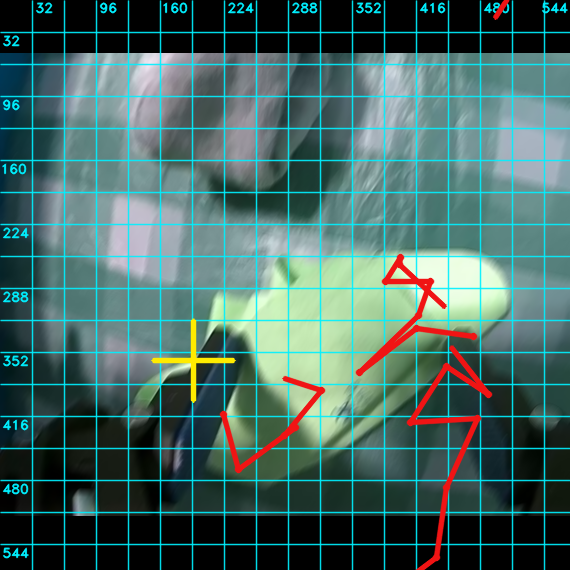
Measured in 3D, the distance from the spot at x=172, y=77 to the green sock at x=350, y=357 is 9.0 cm.
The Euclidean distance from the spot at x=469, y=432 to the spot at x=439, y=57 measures 11.7 cm.
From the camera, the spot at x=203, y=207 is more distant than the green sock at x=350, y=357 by 3.0 cm.
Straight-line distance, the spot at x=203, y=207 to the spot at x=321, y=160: 4.6 cm.
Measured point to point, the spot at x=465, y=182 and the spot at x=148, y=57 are 13.3 cm apart.
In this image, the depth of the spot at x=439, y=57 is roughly 11.0 cm.
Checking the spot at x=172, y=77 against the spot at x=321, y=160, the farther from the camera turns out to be the spot at x=321, y=160.
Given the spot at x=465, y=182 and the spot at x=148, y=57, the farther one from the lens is the spot at x=148, y=57.
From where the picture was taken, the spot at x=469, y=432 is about 9.0 cm away.
